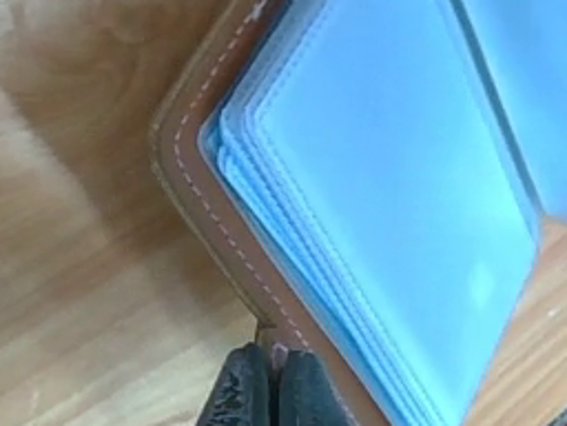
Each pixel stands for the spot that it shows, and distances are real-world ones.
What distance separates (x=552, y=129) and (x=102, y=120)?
0.086 metres

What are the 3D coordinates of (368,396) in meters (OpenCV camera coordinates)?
(0.016, 0.034, 0.175)

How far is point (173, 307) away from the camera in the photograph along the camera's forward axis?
182 millimetres

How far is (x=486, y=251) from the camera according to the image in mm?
194

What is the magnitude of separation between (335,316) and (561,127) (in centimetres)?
6.0

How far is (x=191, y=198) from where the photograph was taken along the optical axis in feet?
0.457

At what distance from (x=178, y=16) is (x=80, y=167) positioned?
0.099ft

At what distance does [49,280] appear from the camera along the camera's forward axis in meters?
0.164

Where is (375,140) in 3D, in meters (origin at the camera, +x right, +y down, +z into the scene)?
(0.015, -0.012, 0.162)

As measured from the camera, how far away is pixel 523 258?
20.5 centimetres

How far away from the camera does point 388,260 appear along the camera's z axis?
0.168 meters

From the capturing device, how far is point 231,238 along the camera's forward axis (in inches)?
5.64

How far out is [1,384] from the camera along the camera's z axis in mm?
165

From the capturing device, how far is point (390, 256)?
0.552ft

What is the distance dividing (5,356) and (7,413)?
0.012m

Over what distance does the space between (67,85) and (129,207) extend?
0.083 ft

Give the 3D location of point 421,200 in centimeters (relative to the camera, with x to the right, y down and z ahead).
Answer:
(2.5, -0.2, 17.4)

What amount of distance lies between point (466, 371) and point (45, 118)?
0.314ft
